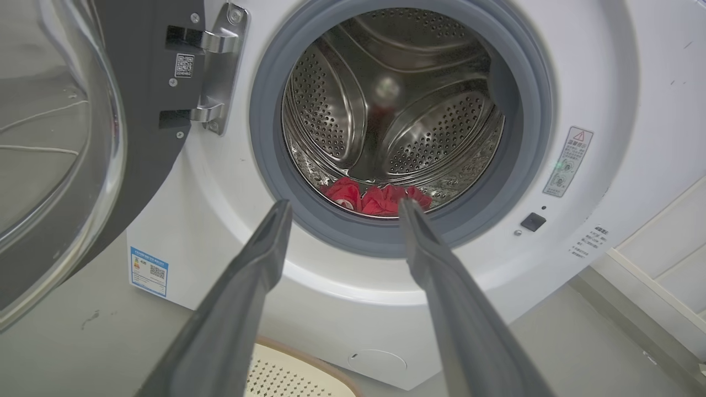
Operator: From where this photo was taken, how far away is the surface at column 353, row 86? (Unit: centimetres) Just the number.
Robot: 65.0
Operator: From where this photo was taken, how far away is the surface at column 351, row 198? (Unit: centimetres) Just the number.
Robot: 53.1
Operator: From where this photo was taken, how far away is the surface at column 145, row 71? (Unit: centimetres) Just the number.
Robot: 21.4
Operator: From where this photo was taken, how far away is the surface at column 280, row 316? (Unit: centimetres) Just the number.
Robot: 48.5
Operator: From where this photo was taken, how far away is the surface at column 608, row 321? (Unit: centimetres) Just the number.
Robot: 121.0
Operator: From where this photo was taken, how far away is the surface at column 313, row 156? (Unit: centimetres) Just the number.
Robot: 75.2
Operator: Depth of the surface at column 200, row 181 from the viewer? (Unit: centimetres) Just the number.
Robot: 36.0
